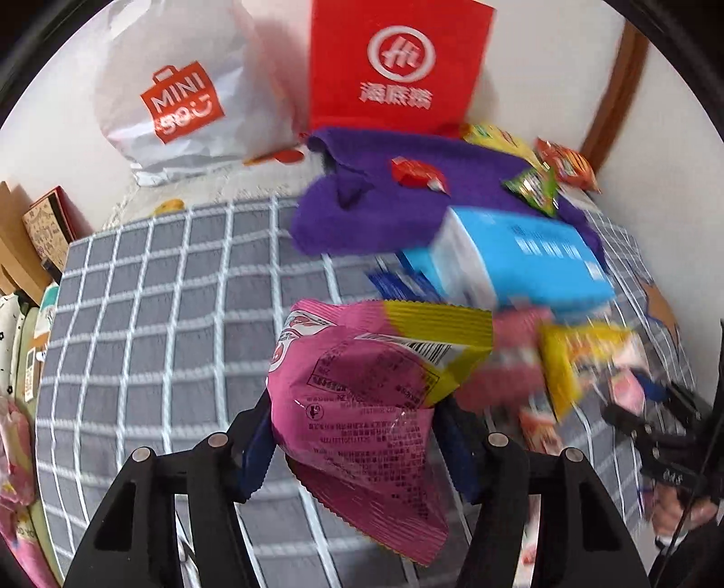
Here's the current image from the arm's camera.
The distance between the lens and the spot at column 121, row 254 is 0.19 meters.
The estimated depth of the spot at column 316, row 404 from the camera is 0.08 meters.
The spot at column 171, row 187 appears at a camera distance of 0.27 meters.
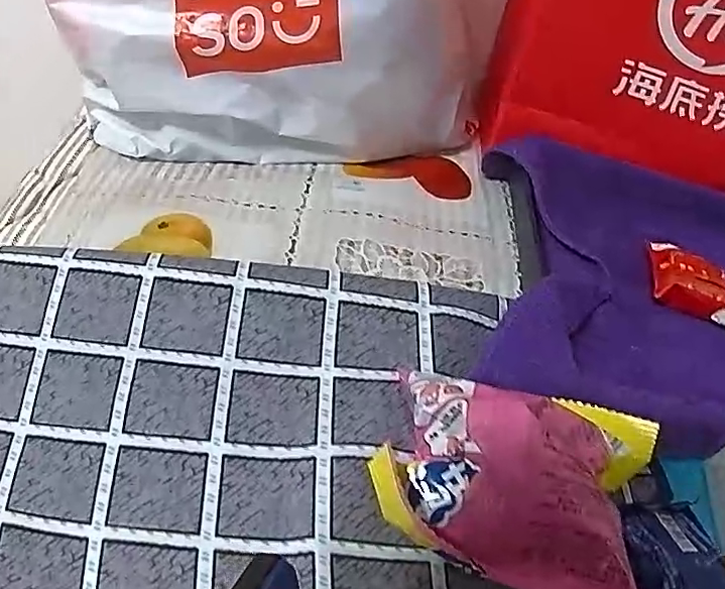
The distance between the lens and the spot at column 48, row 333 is 0.25 meters.
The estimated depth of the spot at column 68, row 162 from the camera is 0.36 meters.
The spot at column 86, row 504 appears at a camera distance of 0.21 meters.
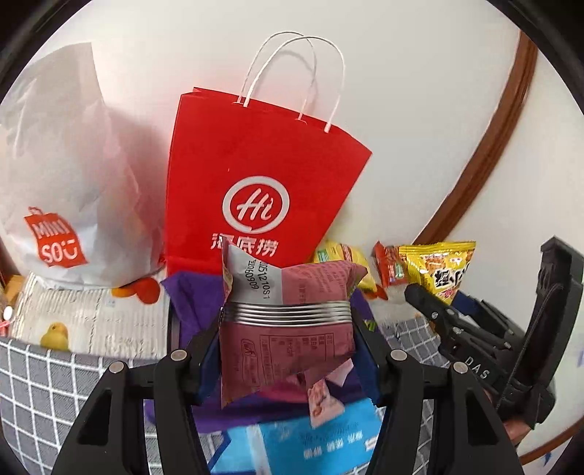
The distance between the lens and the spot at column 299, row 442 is 0.17 meters.
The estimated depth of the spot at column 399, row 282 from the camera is 0.54 meters.
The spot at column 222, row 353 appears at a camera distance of 0.09 meters.
